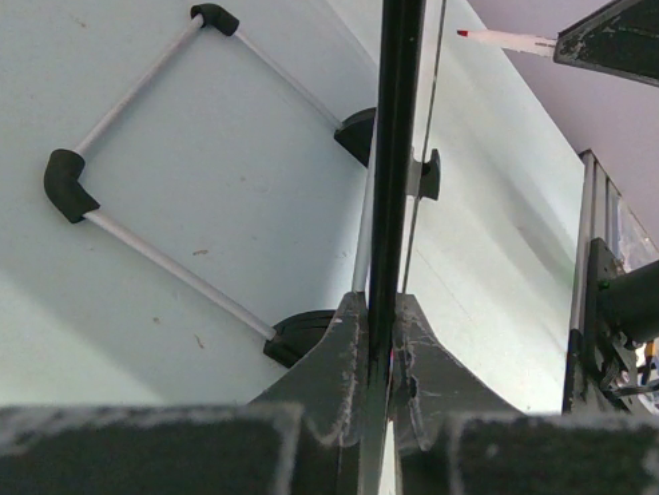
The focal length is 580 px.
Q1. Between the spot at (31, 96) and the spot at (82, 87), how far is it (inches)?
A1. 0.9 inches

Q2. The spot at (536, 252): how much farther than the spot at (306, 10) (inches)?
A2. 3.4 inches

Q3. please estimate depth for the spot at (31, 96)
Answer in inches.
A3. 8.6 inches

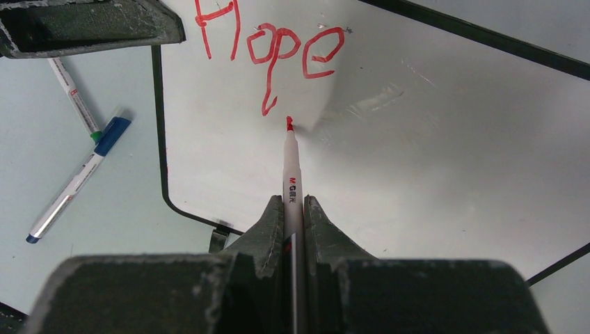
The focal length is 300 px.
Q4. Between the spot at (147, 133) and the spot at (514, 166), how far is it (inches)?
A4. 11.9 inches

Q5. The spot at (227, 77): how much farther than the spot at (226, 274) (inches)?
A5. 5.6 inches

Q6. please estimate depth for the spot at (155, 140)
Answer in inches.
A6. 11.6 inches

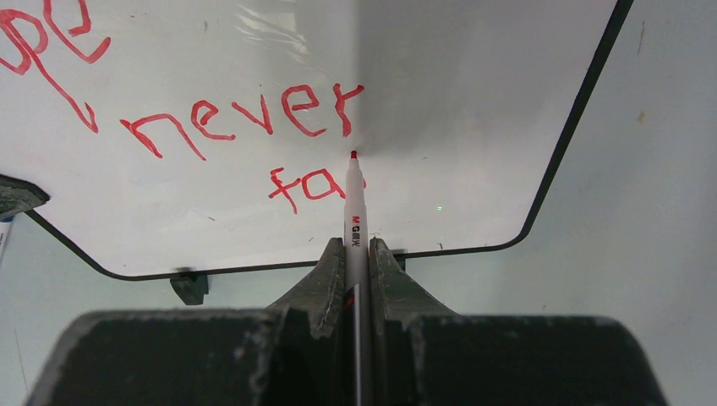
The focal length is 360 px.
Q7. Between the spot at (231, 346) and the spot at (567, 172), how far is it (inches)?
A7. 11.7 inches

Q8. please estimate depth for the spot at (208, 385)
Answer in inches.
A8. 1.2 inches

